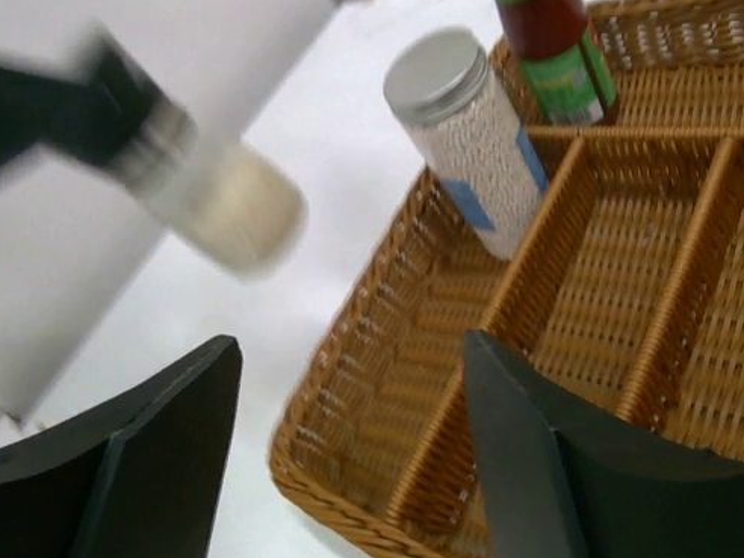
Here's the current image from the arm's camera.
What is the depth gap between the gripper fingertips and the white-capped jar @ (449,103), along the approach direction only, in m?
0.179
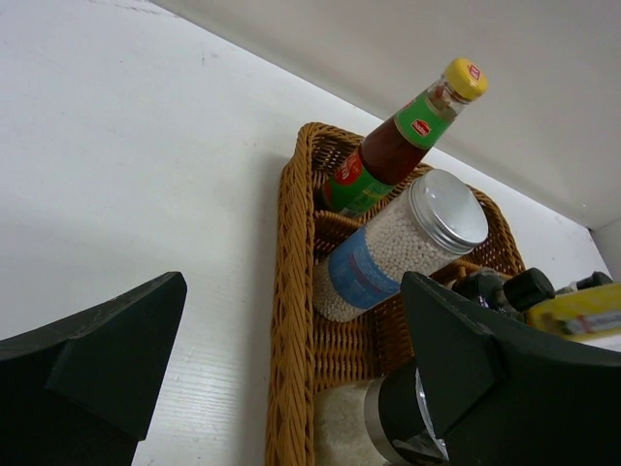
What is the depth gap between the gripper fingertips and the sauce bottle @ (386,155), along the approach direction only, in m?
0.176
